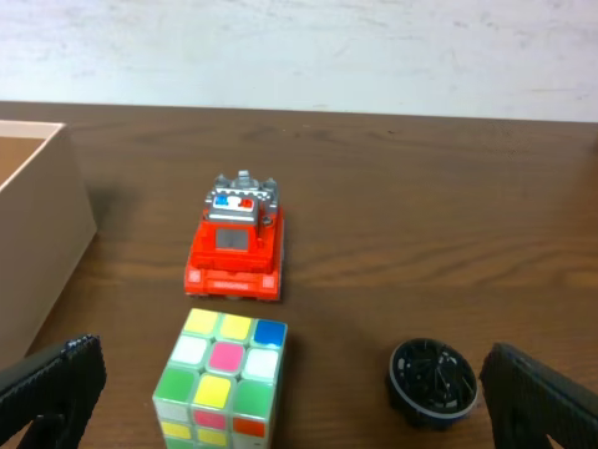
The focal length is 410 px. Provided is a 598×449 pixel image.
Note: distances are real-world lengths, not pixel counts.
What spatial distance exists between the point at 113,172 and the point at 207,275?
0.21 m

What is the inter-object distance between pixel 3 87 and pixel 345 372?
0.59 m

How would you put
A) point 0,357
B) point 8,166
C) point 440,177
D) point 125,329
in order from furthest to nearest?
point 440,177 → point 8,166 → point 125,329 → point 0,357

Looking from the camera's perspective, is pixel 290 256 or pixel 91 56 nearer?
pixel 290 256

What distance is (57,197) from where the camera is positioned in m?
0.28

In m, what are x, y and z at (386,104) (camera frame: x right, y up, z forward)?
(0.127, 0.174, 0.587)

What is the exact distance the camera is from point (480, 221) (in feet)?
1.35

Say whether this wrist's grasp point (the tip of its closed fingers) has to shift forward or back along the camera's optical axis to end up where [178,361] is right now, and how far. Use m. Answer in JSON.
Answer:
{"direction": "forward", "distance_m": 0.105}

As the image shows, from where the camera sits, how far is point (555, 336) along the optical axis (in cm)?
30.4

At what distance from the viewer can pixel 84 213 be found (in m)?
0.33

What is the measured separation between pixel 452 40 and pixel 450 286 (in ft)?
1.20

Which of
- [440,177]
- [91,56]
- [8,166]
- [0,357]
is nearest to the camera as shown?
[0,357]

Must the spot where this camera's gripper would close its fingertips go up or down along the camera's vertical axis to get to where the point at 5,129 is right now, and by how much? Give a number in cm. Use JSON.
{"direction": "up", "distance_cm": 10.4}

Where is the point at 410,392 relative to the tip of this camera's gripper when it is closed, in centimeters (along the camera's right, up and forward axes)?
(6.7, -6.2, 13.9)

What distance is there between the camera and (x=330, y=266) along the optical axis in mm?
344

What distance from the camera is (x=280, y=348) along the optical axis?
211 millimetres

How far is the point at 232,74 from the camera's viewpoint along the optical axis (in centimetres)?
54.7

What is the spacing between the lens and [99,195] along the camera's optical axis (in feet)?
1.30

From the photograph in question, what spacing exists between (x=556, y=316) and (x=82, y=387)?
0.34 m

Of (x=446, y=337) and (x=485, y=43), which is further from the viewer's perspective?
(x=485, y=43)

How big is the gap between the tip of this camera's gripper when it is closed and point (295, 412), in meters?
0.17

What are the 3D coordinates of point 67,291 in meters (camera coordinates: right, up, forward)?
(-0.175, -0.050, 0.300)

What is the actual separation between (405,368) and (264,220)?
0.14m

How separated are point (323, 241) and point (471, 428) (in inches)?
7.22

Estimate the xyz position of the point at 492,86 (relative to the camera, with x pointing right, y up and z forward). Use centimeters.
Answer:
(27.7, 19.7, 58.1)

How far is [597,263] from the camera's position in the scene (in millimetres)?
373
